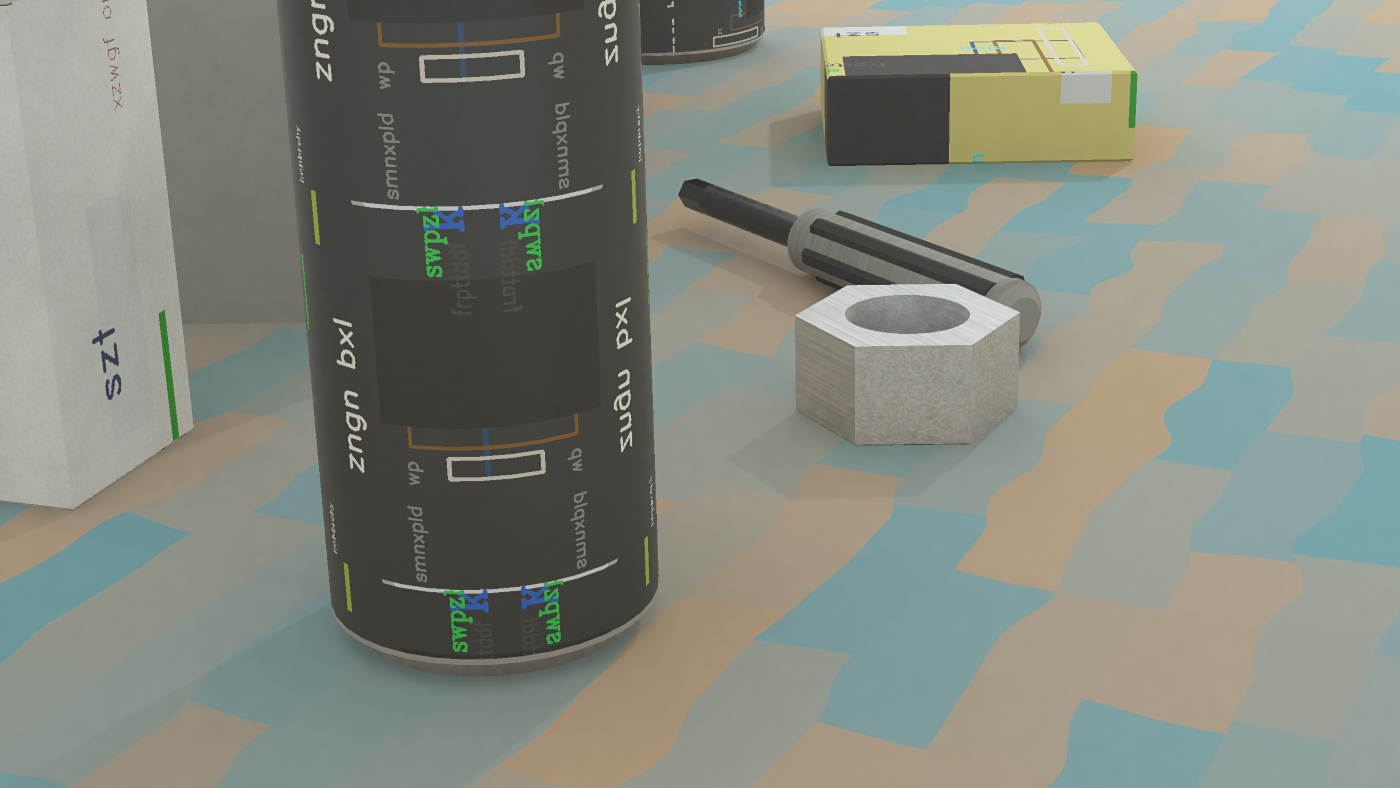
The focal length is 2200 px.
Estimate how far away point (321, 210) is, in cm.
31.8
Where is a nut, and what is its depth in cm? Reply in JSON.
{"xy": [907, 369], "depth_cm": 41.8}
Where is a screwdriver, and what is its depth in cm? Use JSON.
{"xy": [864, 251], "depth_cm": 49.9}
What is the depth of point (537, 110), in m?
0.307
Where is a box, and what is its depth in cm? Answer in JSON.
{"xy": [975, 95], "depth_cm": 61.7}
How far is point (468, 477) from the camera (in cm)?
32.3
